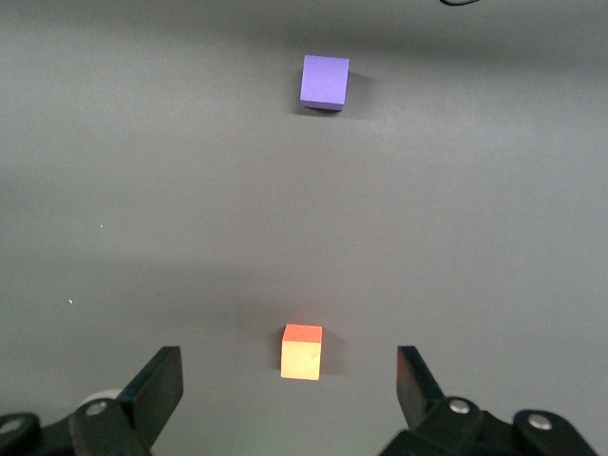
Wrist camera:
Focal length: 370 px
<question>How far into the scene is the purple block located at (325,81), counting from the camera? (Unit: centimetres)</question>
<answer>50.0</answer>
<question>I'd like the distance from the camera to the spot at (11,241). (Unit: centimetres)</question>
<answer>62.7</answer>
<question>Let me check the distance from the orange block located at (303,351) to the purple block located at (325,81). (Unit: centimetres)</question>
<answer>39.9</answer>
